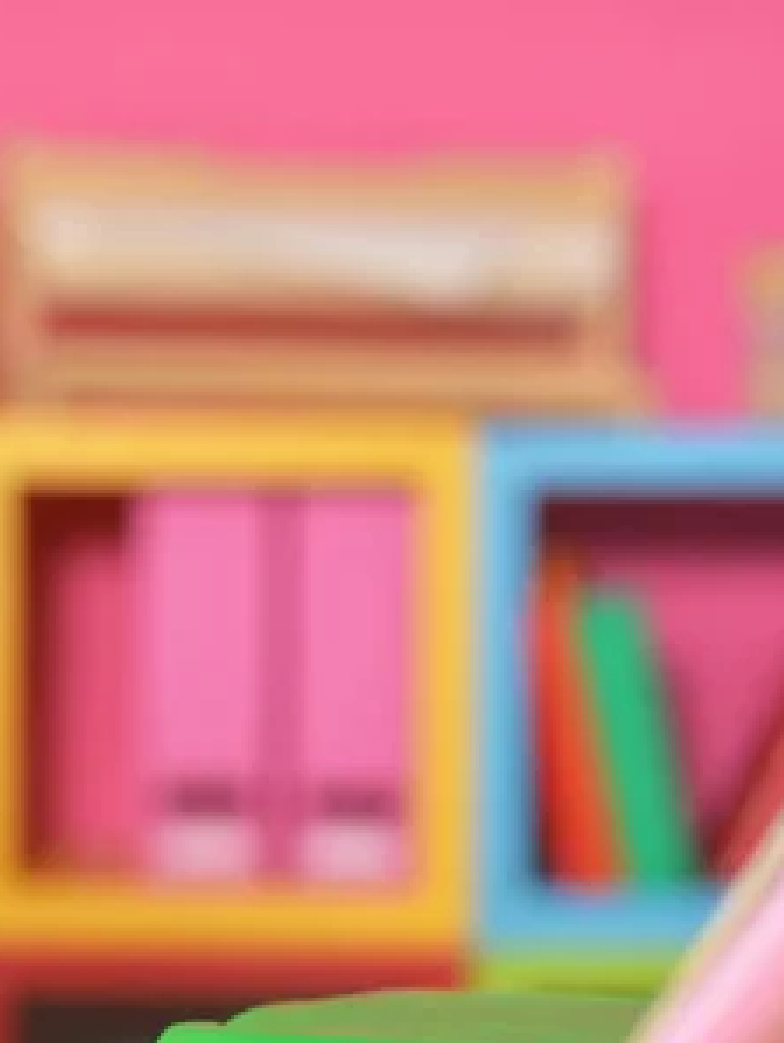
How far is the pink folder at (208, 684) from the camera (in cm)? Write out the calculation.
Endpoints: (201, 492), (199, 880)
Physical size ~ 32.5 cm
Size in pixels = sqrt((201 - 199)**2 + (880 - 492)**2) = 388 px
Focal length ~ 5270 px
Distance from the camera = focal length * physical size / size in pixels = 5270 * 32.5 / 388 = 441.4 cm
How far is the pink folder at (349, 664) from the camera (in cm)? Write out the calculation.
Endpoints: (359, 490), (354, 884)
Physical size ~ 32.9 cm
Size in pixels = sqrt((359 - 354)**2 + (884 - 490)**2) = 394 px
Distance from the camera = focal length * physical size / size in pixels = 5270 * 32.9 / 394 = 440.1 cm
